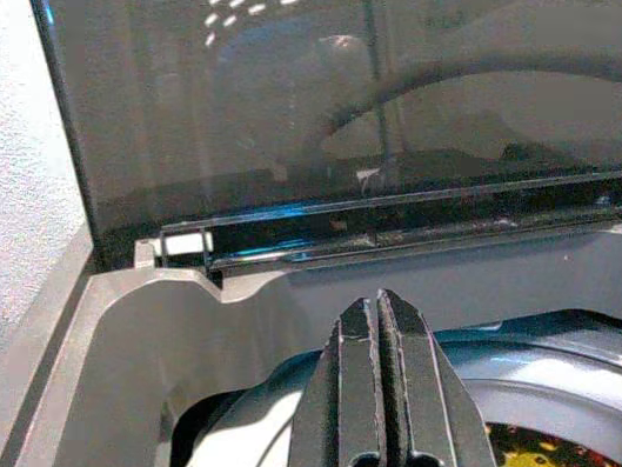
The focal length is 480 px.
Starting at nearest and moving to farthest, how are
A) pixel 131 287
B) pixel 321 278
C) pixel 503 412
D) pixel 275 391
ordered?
1. pixel 131 287
2. pixel 321 278
3. pixel 275 391
4. pixel 503 412

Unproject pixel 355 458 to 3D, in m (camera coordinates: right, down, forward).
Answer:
(0.006, 0.032, 0.066)

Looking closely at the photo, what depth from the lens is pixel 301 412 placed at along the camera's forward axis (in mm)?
77

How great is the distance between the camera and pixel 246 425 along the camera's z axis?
1.030 feet

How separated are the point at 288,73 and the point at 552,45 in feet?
0.536

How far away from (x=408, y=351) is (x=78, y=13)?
218mm

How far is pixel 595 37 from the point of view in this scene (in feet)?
0.965

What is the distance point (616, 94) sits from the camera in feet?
1.034

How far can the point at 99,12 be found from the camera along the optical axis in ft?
0.723

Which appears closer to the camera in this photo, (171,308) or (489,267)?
(171,308)

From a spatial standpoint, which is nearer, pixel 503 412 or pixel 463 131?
pixel 463 131

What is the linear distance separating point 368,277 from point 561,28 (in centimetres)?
18.8

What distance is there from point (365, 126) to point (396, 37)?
5.1 cm

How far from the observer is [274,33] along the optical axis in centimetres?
24.6

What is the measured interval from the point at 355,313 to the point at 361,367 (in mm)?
17

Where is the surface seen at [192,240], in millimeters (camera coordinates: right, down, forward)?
(-64, 4, 258)

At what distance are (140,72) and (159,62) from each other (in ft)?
0.033

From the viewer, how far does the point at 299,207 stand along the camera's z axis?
27.5 cm

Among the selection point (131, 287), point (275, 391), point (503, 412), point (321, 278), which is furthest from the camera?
point (503, 412)

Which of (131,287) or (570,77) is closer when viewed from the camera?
(131,287)

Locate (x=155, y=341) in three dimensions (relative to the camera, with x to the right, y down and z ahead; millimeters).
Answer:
(-77, 54, 234)

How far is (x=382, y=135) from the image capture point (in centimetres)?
28.7

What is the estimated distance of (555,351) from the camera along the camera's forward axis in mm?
397
